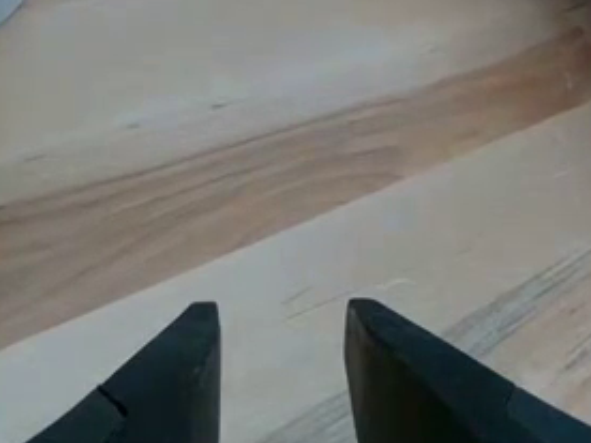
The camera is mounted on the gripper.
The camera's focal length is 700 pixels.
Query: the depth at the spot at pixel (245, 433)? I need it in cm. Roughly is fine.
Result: 16
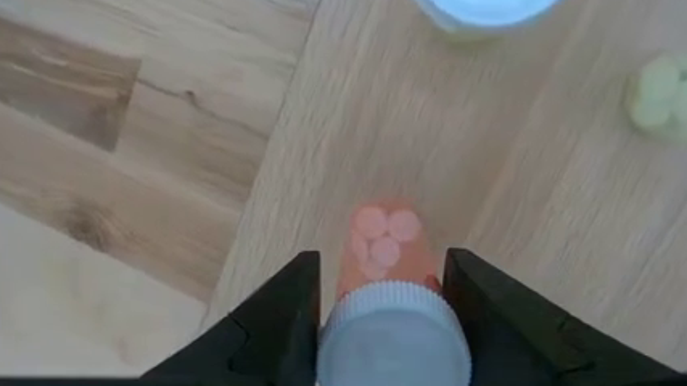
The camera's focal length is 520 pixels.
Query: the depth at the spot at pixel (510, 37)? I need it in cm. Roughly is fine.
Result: 14
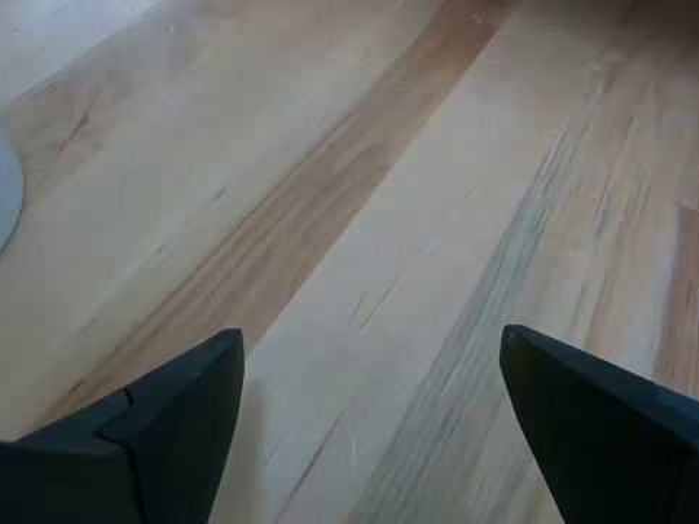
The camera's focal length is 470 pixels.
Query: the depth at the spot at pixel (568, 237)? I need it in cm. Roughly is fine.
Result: 15
